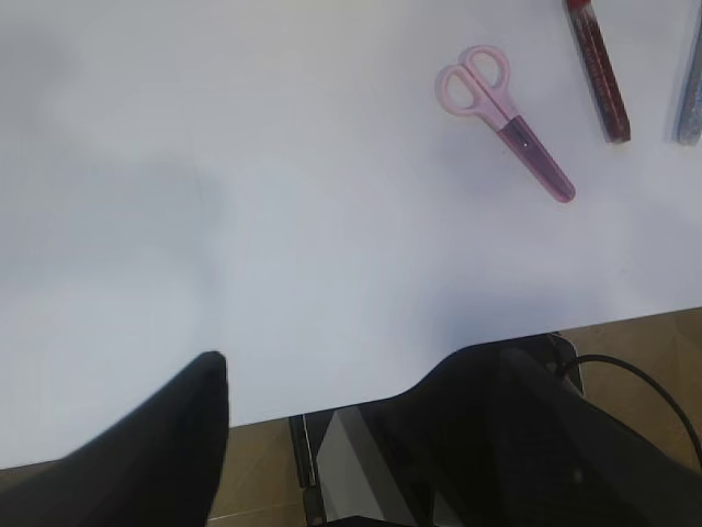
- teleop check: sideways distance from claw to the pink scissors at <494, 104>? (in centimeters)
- right 9.4cm
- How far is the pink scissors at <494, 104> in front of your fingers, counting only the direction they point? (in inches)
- 11.1in
